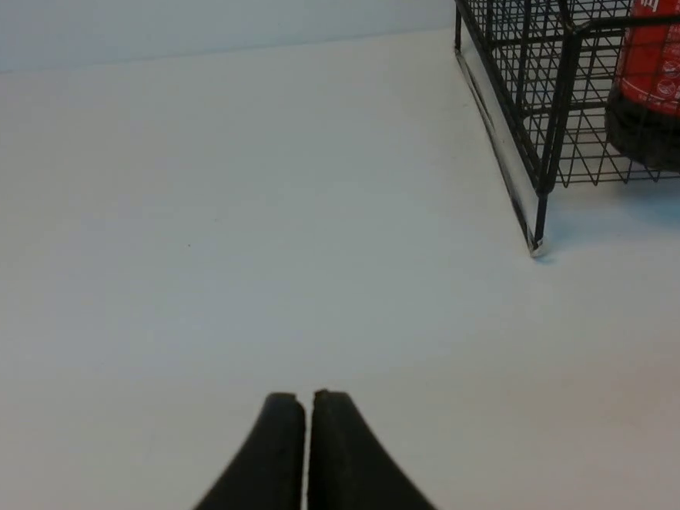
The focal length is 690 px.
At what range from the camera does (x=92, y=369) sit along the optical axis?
1.004ft

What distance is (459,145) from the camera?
0.43 m

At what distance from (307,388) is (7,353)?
0.470ft

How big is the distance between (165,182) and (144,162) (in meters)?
0.03

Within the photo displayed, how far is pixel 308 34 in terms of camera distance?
554mm

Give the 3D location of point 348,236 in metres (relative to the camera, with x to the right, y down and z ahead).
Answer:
(0.004, -0.010, 0.371)

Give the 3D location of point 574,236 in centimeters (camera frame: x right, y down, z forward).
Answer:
(11.9, -0.9, 36.4)

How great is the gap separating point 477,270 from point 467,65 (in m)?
0.22

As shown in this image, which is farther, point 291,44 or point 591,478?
point 291,44

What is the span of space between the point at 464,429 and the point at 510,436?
0.67 inches

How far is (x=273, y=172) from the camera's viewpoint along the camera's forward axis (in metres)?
0.42

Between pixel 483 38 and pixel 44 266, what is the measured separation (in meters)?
0.29

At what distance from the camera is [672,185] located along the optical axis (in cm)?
39.4

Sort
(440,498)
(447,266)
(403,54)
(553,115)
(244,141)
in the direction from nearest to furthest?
(440,498) < (553,115) < (447,266) < (244,141) < (403,54)

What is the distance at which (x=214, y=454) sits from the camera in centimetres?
27.0

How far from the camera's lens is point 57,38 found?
53.2 cm

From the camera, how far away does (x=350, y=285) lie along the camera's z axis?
34.2 centimetres

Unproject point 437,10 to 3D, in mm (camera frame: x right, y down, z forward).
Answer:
(74, -189, 551)

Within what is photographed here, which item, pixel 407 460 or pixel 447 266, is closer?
pixel 407 460

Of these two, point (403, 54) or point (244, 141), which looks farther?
point (403, 54)

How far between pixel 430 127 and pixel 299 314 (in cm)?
18.4

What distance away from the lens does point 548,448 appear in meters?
0.27

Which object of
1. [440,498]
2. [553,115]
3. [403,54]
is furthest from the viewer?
[403,54]
